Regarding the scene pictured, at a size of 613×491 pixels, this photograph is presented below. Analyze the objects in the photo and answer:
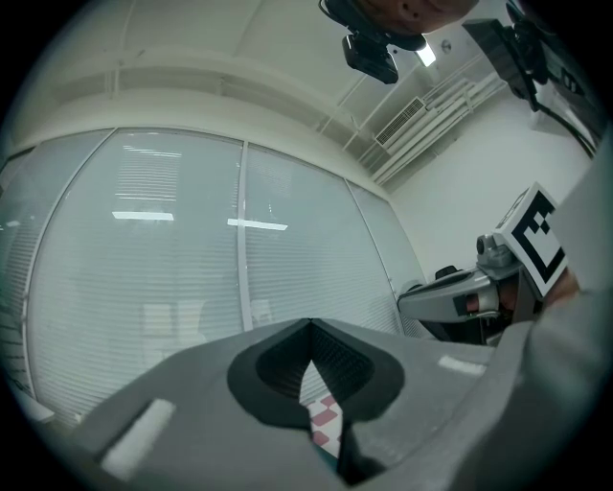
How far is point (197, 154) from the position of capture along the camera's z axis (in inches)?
25.74

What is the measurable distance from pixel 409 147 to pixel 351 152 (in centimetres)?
93.7

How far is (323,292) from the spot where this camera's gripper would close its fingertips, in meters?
0.619

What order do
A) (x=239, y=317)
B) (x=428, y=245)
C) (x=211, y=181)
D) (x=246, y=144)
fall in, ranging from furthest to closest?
1. (x=428, y=245)
2. (x=246, y=144)
3. (x=211, y=181)
4. (x=239, y=317)

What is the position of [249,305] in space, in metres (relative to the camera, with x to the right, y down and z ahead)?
(-0.216, 0.217, 0.492)

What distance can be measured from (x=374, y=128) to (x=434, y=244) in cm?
201.7

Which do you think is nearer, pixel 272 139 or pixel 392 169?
pixel 272 139

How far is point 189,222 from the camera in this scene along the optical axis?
50.0 centimetres

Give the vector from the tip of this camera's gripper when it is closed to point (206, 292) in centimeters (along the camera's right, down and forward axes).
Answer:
(-36.9, 11.1, 33.0)

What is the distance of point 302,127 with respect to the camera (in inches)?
65.45

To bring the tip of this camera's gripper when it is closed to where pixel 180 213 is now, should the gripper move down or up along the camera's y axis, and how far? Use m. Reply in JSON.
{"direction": "up", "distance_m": 0.197}

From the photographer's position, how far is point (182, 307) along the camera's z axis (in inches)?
14.73

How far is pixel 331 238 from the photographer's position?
3.012 ft

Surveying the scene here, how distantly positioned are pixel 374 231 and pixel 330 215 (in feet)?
1.715

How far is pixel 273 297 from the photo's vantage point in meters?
0.567

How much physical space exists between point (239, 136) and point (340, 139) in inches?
70.90

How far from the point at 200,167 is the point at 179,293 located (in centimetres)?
67.3

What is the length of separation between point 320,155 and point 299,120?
2.965 feet

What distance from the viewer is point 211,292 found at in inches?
17.71

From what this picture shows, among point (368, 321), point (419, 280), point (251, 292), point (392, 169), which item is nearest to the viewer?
point (251, 292)

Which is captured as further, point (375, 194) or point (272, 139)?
point (375, 194)

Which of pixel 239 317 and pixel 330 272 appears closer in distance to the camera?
pixel 239 317

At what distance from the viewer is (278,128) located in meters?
1.289

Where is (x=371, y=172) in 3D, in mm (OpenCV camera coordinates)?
(1114, -1319, 2258)

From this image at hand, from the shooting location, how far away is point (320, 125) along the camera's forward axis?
178.7 centimetres

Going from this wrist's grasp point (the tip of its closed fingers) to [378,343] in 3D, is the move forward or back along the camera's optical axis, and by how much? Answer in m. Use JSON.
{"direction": "back", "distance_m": 0.045}

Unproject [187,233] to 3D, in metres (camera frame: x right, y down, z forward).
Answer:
(-0.485, -0.054, 0.481)
